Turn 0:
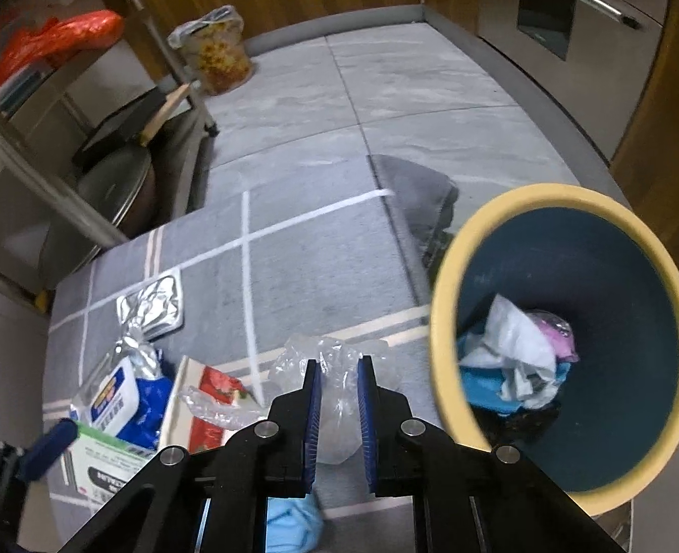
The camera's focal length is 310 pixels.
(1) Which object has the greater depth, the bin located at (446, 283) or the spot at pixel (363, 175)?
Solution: The spot at pixel (363, 175) is further.
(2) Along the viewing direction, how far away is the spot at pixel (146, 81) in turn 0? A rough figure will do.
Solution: I'd estimate 969 millimeters.
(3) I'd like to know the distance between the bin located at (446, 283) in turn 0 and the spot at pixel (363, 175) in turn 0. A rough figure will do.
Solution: Roughly 147 millimeters.
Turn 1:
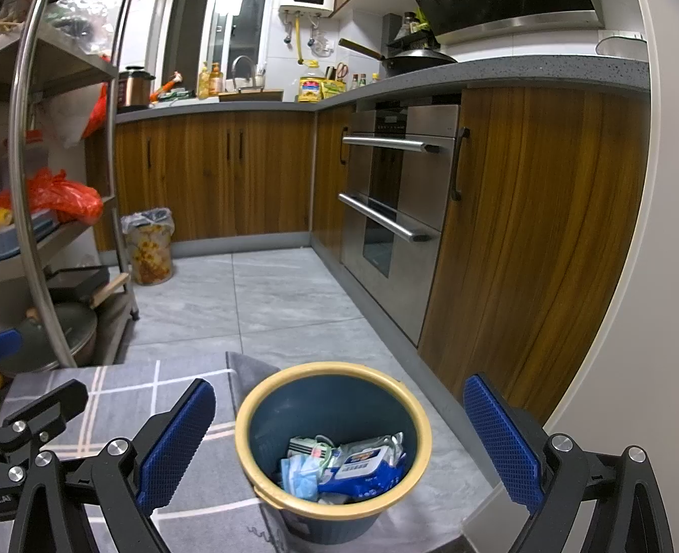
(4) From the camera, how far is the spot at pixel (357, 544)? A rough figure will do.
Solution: 400 millimeters.
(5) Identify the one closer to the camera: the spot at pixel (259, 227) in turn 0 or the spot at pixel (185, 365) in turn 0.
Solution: Going with the spot at pixel (185, 365) in turn 0.
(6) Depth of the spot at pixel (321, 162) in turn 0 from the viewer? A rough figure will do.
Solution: The spot at pixel (321, 162) in turn 0 sits about 650 millimeters away.
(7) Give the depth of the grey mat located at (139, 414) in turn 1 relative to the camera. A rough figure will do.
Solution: 373 millimeters or so.
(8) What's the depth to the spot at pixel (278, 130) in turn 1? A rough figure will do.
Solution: The spot at pixel (278, 130) in turn 1 sits about 1408 millimeters away.
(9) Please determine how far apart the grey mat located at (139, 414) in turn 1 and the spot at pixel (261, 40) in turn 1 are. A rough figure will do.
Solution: Around 2219 millimeters.
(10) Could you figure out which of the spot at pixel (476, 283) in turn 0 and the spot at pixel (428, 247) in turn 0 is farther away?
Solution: The spot at pixel (428, 247) in turn 0, it's more distant.
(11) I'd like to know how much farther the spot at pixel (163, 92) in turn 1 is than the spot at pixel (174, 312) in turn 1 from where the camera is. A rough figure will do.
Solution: Something like 525 millimeters.
